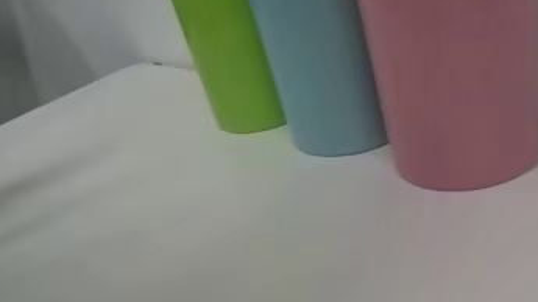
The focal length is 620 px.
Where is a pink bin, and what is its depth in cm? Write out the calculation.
Location: (449, 27)
Endpoints: (374, 70), (537, 32)
Span in pixels = sqrt((537 - 374)^2 + (70 - 32)^2) = 167 px
Real span ≈ 14.4 cm
Distance = focal length * real span / span in pixels = 620 * 14.4 / 167 = 53.5 cm
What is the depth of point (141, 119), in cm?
95.9
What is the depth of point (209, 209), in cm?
66.1
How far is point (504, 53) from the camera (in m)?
0.512
